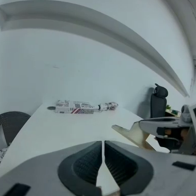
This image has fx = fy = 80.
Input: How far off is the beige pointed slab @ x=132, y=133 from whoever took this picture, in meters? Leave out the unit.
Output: 0.201
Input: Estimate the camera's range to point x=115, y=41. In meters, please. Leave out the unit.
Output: 0.631
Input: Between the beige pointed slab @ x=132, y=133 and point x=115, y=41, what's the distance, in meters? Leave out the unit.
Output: 0.777
